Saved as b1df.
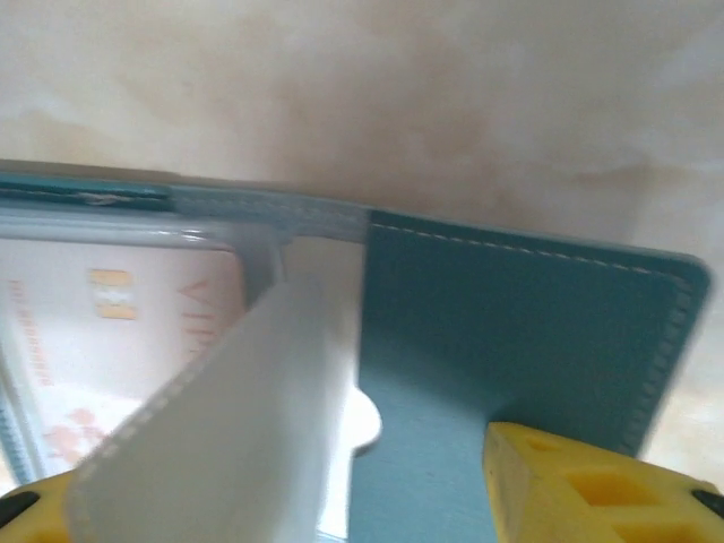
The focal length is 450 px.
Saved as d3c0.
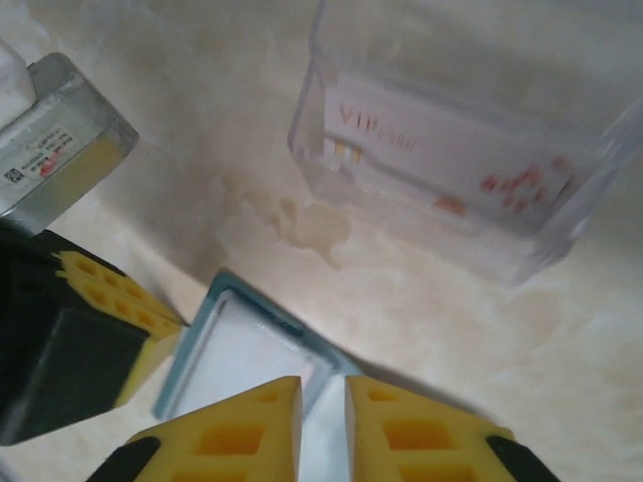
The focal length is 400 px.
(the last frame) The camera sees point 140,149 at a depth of 0.230 metres.
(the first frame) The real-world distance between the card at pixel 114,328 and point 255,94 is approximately 0.062 metres.
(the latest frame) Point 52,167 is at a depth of 0.099 metres.
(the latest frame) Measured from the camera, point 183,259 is 0.226 metres away.
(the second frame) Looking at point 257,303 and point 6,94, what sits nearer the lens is point 6,94.
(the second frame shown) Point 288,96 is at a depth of 0.197 metres.
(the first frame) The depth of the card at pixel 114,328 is 0.102 metres.
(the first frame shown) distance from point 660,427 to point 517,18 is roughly 0.100 metres
